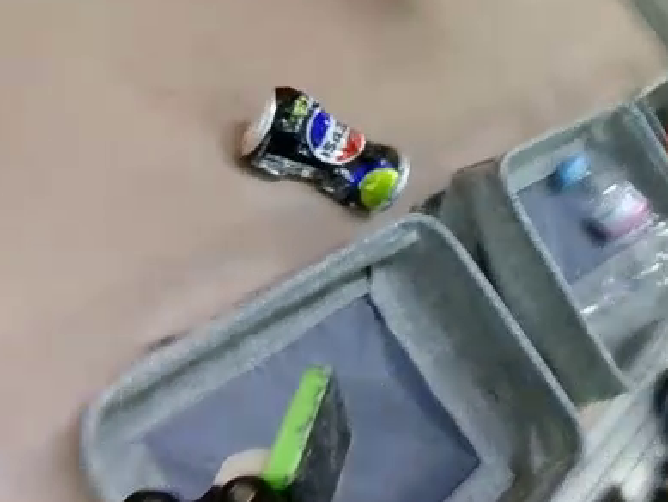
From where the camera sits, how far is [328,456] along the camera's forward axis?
0.13m

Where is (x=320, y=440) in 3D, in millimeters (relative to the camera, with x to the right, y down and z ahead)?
(-3, 39, 124)

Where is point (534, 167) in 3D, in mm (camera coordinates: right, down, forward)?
(205, -84, 611)

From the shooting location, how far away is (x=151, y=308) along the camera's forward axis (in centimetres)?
41.4

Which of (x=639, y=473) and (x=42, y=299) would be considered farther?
(x=639, y=473)

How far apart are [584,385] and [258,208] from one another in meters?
0.29

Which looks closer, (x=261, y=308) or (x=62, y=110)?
(x=261, y=308)

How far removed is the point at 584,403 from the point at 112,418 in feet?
1.16

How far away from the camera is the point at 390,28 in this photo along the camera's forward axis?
25.32 inches

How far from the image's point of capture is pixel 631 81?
0.86m

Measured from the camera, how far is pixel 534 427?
458 mm

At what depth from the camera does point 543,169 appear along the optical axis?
2.051ft

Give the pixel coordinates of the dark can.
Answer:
(323, 150)

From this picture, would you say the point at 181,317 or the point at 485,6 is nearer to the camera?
the point at 181,317

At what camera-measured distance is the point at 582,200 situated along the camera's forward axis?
25.83 inches

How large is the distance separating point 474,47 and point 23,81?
50.4cm

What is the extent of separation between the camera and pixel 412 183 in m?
0.57

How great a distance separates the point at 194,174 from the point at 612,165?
0.47 metres
